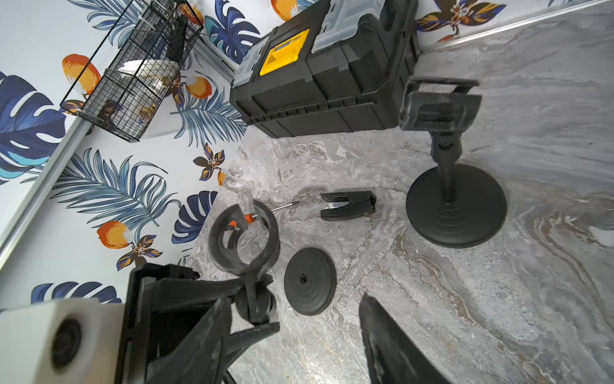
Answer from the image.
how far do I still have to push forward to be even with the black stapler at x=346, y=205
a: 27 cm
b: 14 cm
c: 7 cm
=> a
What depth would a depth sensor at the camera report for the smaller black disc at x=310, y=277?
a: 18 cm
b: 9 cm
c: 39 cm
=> c
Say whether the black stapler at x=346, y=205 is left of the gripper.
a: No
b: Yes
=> a
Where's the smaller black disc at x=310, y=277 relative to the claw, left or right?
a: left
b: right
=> b
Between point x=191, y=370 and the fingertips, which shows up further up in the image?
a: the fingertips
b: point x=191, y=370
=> a
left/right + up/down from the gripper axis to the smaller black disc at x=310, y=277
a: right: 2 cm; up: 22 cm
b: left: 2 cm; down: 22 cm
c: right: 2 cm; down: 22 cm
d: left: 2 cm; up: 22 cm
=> c
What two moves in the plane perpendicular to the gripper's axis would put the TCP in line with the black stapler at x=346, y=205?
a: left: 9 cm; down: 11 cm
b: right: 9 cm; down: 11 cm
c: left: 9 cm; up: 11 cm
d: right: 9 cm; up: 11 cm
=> b
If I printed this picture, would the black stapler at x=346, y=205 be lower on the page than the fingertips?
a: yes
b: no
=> b
